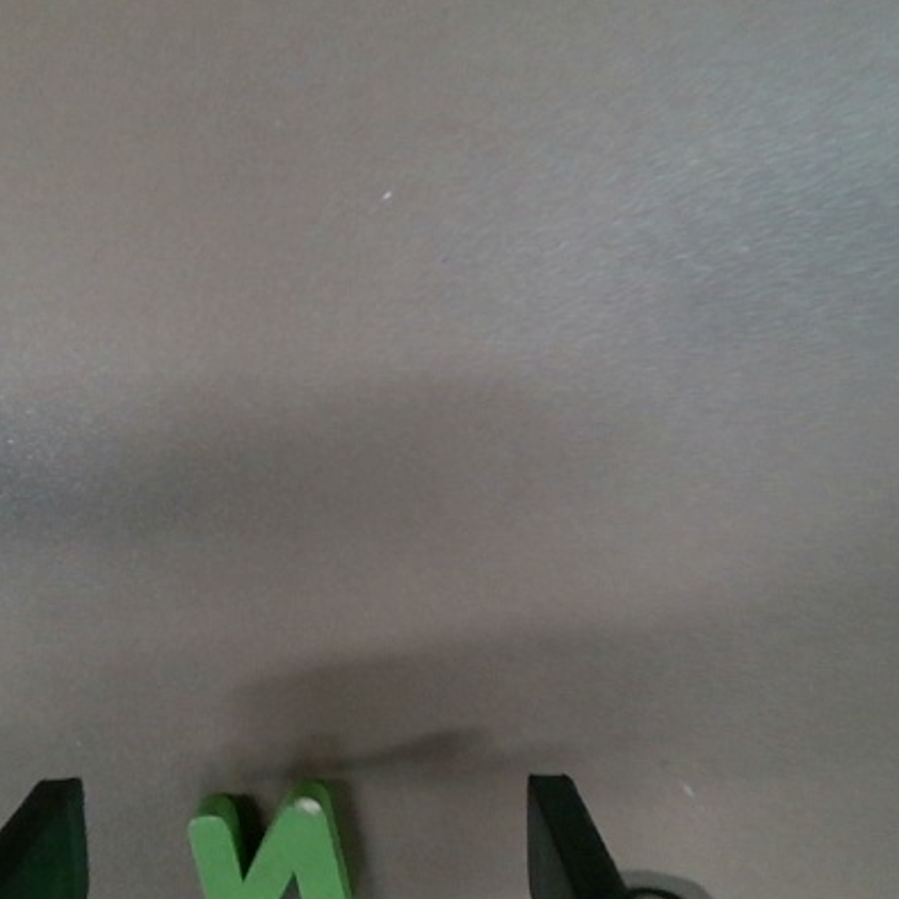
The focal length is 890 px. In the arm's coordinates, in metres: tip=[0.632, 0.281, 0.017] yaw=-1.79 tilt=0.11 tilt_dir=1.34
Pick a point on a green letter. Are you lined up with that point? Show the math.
Green letter: at (300, 849)
Where the gripper would land: (322, 756)
Error right in the image ≈ -0.004 m
Error up in the image ≈ -0.018 m
Image right, in the arm's axes = (cos(yaw), sin(yaw)) = (cos(-1.79), sin(-1.79)) = (-0.217, -0.976)
Image up, in the arm's axes = (-sin(yaw), cos(yaw)) = (0.976, -0.217)
Move = error right × image right + error up × image up = -0.004 × (-0.217, -0.976) + (-0.018) × (0.976, -0.217) = (-0.017, 0.008) m
Goal = tip + move = (0.632, 0.281) + (-0.017, 0.008) = (0.615, 0.289) m
Length of the move = √((-0.017)² + 0.008²) = 0.019 m
Lined up (within 0.02 m)? 0.019 < 0.02, so yes
